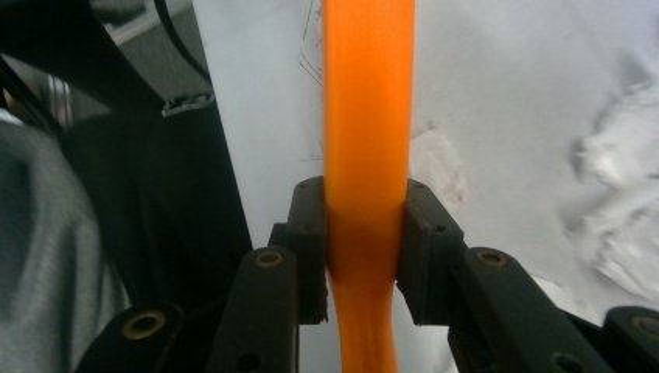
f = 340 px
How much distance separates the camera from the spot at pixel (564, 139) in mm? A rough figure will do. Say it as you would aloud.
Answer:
One hundred fifty-seven millimetres.
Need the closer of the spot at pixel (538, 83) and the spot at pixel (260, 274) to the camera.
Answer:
The spot at pixel (260, 274).
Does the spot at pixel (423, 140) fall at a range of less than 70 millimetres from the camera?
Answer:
No.
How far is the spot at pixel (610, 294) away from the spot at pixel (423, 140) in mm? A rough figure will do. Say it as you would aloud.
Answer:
One hundred three millimetres.
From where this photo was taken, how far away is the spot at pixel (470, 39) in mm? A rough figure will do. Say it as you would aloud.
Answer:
One hundred seventy-seven millimetres.
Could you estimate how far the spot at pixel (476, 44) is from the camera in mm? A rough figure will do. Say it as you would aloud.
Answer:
One hundred seventy-six millimetres.
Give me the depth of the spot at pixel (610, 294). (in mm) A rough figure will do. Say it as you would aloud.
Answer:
One hundred forty-two millimetres.
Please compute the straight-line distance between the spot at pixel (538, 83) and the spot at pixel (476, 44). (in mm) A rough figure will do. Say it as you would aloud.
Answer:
Thirty-seven millimetres.
